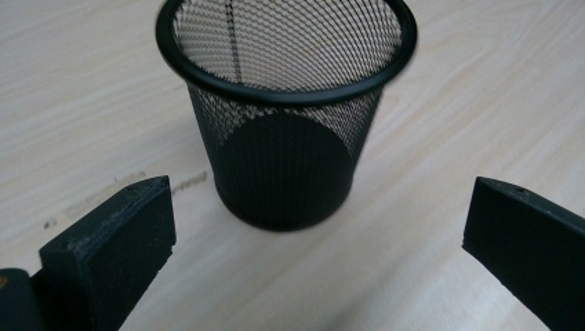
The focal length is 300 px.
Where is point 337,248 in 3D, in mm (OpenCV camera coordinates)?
(24, 45, 162)

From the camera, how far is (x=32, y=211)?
0.544 feet

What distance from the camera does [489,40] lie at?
27.5cm

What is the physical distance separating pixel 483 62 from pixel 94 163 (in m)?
0.31

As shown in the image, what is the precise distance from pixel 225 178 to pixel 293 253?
53 mm

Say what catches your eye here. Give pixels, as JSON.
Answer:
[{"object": "mesh cup", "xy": [284, 109]}]

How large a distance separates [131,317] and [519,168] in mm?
241

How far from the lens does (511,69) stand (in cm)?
25.1

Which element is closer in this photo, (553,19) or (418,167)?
(418,167)

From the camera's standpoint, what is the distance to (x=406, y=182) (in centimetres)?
18.7

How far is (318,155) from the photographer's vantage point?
0.423ft

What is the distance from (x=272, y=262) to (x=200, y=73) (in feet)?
0.33

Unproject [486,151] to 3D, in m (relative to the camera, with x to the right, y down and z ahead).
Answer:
(0.132, -0.010, 0.203)

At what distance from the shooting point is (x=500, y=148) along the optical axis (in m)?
0.20

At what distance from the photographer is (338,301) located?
0.15 m

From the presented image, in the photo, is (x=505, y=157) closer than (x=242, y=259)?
No

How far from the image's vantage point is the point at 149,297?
0.14 metres

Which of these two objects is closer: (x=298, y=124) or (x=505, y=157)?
(x=298, y=124)
